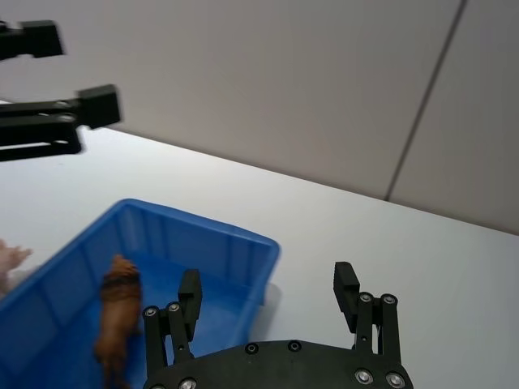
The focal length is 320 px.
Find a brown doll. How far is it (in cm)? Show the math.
Pixel: (122, 289)
Endpoints: (100, 320), (137, 324)
Apparent size = √((137 - 100)² + (324 - 320)²) = 37 px
True size ≈ 2.8 cm
Depth = focal length × true size / apparent size = 320 × 2.8 / 37 = 24.2 cm
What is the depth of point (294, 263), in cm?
38.4
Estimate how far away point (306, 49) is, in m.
0.433
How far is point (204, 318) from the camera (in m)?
0.316
